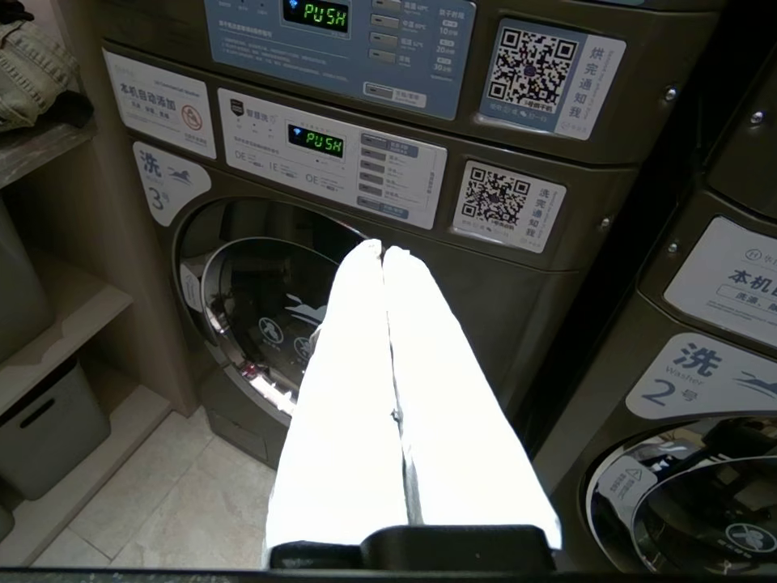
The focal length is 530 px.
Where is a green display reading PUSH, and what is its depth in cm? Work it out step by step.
Location: (305, 138)
Edges: (288, 133), (343, 149)
Size in pixels = sqrt((343 - 288)^2 + (149 - 133)^2) = 57 px
Actual size ≈ 6.9 cm
Distance = focal length * actual size / size in pixels = 530 * 6.9 / 57 = 64.2 cm
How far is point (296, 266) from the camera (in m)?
0.793
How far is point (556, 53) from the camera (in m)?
0.437
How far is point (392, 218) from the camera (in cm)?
62.8
